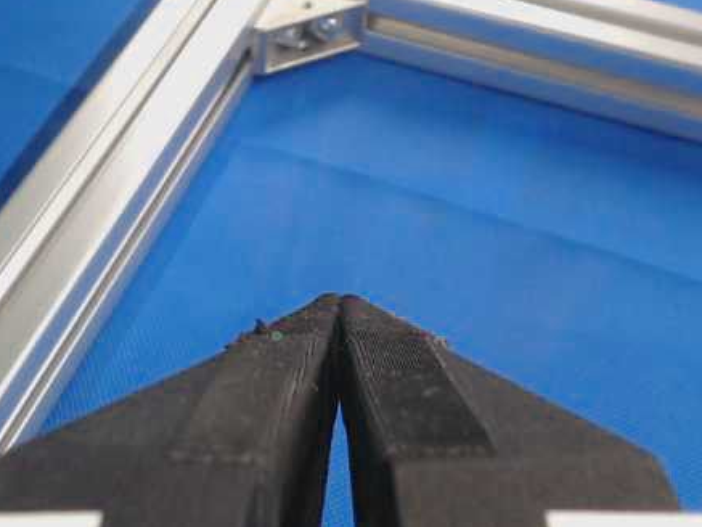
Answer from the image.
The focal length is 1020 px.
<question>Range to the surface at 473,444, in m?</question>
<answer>Approx. 0.081 m.</answer>
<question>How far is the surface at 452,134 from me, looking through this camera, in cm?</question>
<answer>Approx. 34.1 cm.</answer>
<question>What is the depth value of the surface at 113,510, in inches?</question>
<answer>Approx. 2.8 in.</answer>
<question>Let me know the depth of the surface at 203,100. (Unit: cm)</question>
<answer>Approx. 31.5 cm.</answer>
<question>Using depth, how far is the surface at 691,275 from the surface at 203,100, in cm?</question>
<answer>Approx. 15.7 cm.</answer>
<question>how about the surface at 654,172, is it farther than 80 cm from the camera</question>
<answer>Nope.</answer>
